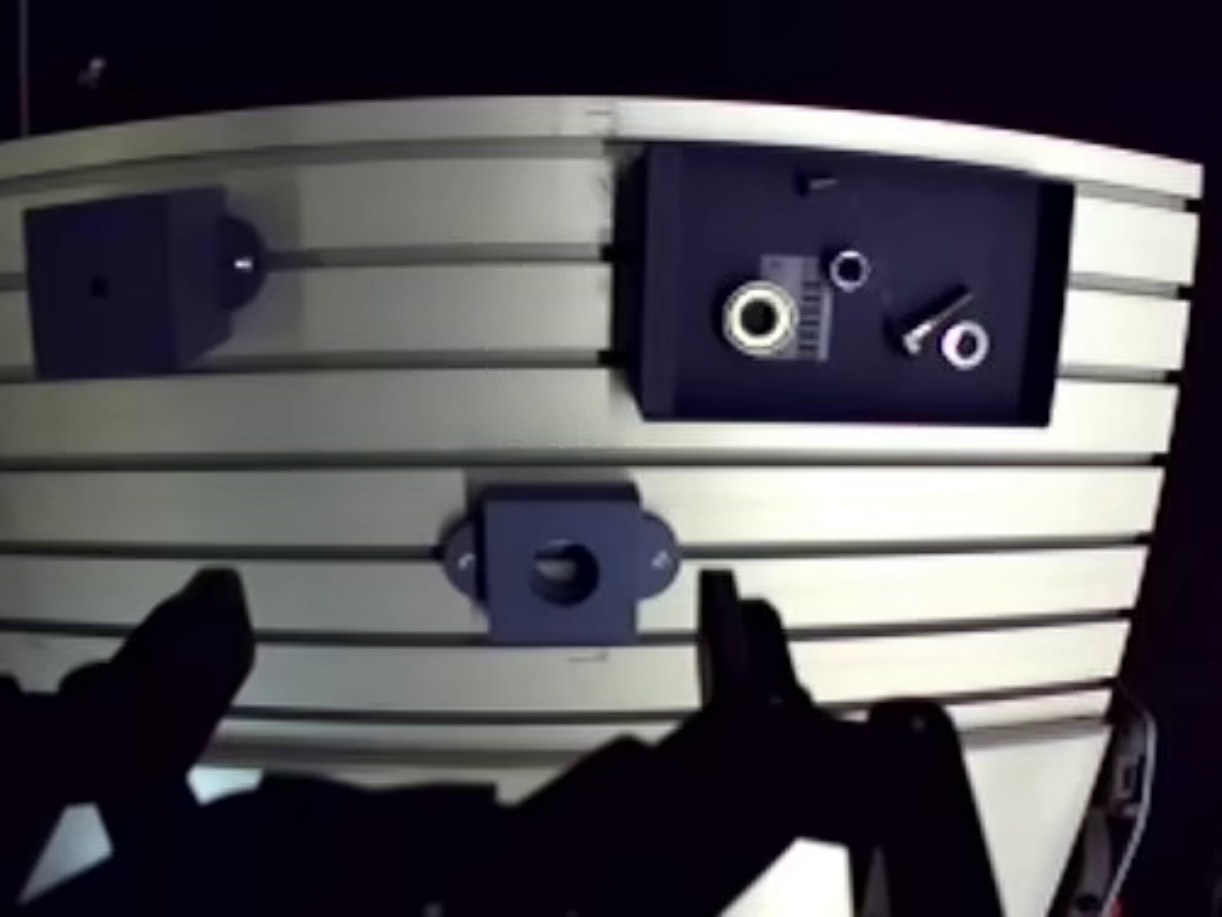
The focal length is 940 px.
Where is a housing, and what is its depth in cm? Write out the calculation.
Position in the image: (515, 584)
Edge pixels: (440, 563), (681, 563)
Apparent size = 681 − 440 = 241 px
Real size ≈ 12.1 cm
Depth = focal length × real size / apparent size = 940 × 12.1 / 241 = 47.2 cm
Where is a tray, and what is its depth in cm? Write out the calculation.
Position in the image: (679, 369)
Edge pixels: (833, 420), (848, 155)
Apparent size = √((848 − 833)² + (420 − 155)²) = 265 px
Real size ≈ 13.0 cm
Depth = focal length × real size / apparent size = 940 × 13.0 / 265 = 46.1 cm
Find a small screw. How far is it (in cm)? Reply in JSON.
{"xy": [928, 318], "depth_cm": 43.7}
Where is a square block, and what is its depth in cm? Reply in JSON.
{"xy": [120, 284], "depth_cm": 34.3}
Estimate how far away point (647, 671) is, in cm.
50.4
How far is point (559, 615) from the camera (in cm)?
45.9
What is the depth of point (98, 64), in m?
1.16
